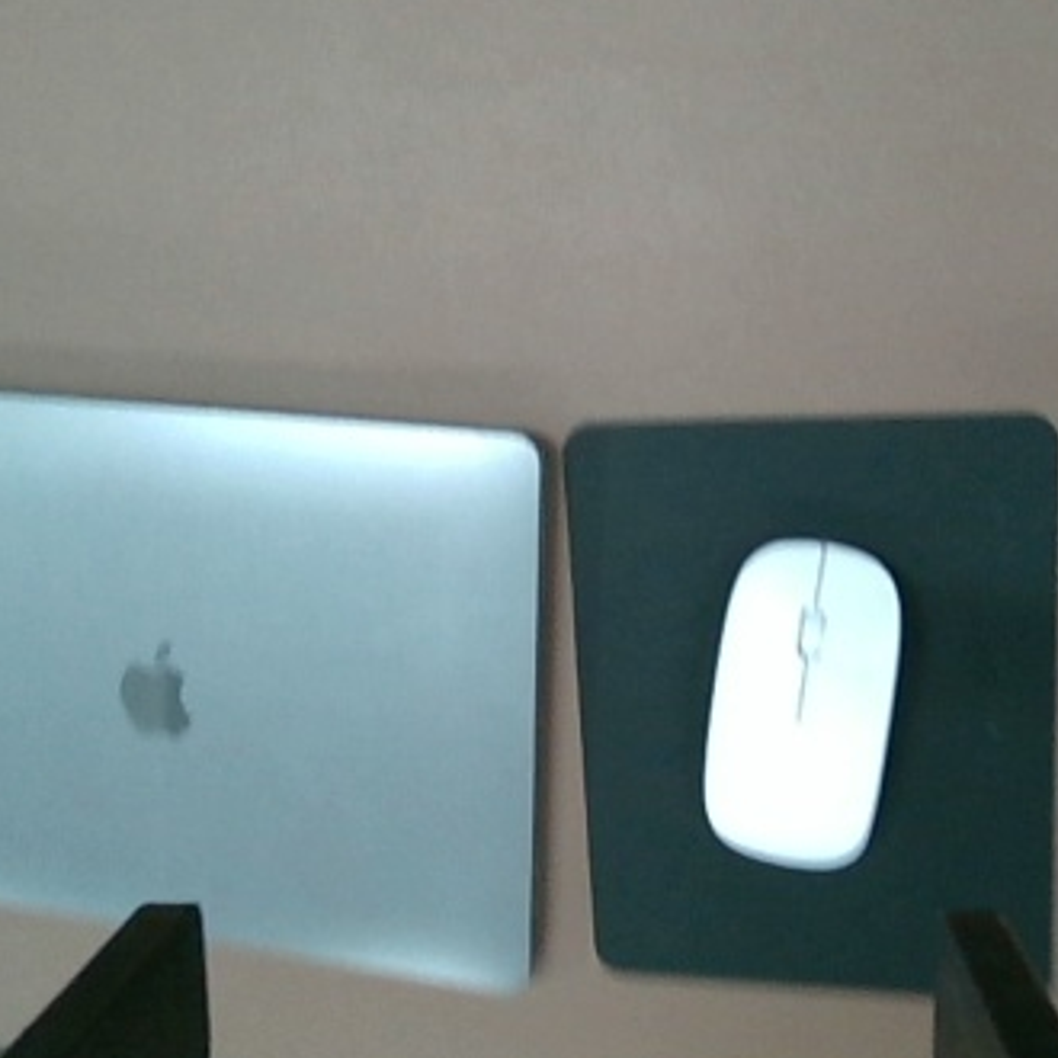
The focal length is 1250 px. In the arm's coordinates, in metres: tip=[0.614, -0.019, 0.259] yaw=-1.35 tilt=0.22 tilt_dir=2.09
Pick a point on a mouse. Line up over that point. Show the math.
Mouse: at (812, 617)
Where the gripper would land: (780, 578)
Error right in the image ≈ 0.011 m
Error up in the image ≈ -0.012 m
Image right, in the arm's axes = (cos(yaw), sin(yaw)) = (cos(-1.35), sin(-1.35)) = (0.219, -0.976)
Image up, in the arm's axes = (-sin(yaw), cos(yaw)) = (0.976, 0.219)
Move = error right × image right + error up × image up = 0.011 × (0.219, -0.976) + (-0.012) × (0.976, 0.219) = (-0.009, -0.013) m
New position = tip + move = (0.614, -0.019) + (-0.009, -0.013) = (0.605, -0.032) m
Distance to move = √((-0.009)² + (-0.013)²) = 0.016 m
Lined up before moving (within 0.02 m)? 0.016 < 0.02, so yes
